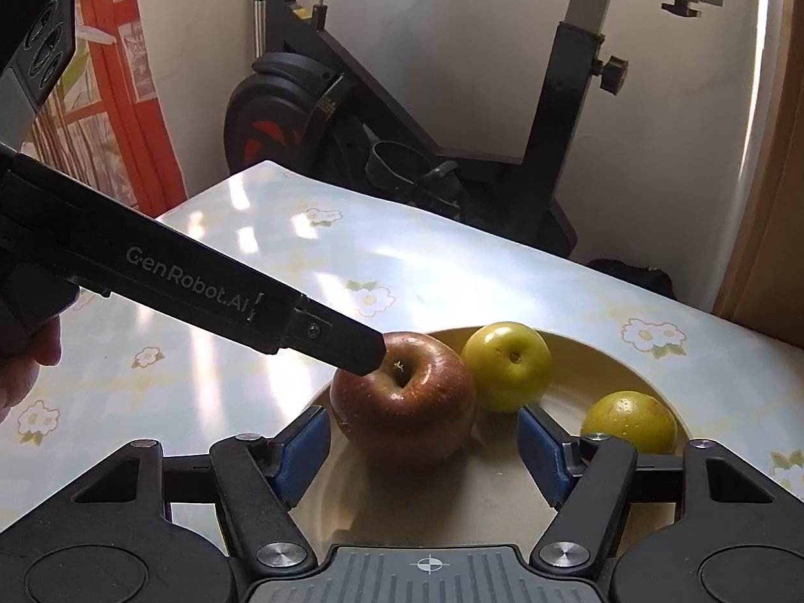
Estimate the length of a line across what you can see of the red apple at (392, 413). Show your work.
Actual size ≈ 6.0 cm
Endpoints: (353, 443), (462, 362)
Size in the image = √((462 - 353)² + (443 - 362)²) = 136 px
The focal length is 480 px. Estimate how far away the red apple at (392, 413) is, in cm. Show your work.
Distance = focal length × actual size / size in the image = 480 × 6.0 / 136 = 21.2 cm
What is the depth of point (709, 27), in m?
0.64
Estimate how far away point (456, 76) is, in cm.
99.1
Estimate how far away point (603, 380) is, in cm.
24.3
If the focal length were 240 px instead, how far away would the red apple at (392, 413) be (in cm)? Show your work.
Distance = focal length × actual size / size in the image = 240 × 6.0 / 136 = 10.6 cm
